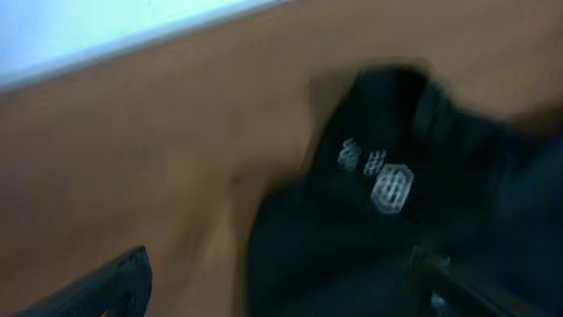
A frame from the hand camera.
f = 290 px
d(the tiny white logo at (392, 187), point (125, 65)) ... 185 millimeters
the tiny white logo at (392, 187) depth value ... 176 millimeters
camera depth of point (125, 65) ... 182 millimeters
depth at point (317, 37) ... 200 millimeters
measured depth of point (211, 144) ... 174 millimeters
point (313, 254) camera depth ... 163 millimeters
